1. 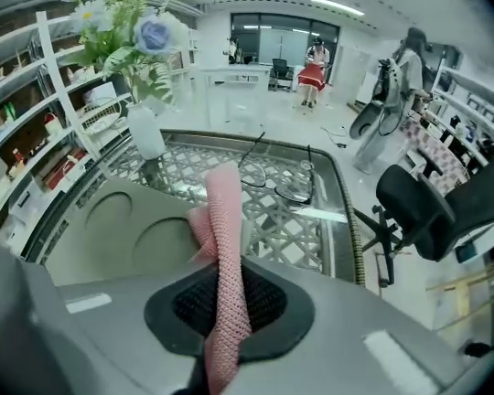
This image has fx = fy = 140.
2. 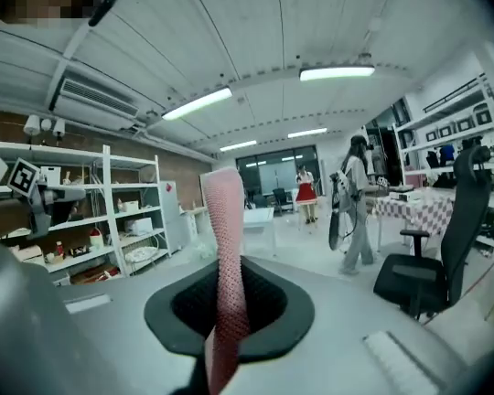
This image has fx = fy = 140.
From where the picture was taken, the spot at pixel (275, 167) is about 5.19 m away.
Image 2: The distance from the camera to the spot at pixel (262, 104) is 2.58 m.
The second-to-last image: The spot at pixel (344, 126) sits 2.07 m from the camera.
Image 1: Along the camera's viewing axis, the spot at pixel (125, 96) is 1.24 m out.
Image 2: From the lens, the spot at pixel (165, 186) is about 2.48 m away.
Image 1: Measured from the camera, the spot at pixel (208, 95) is 1.03 m away.
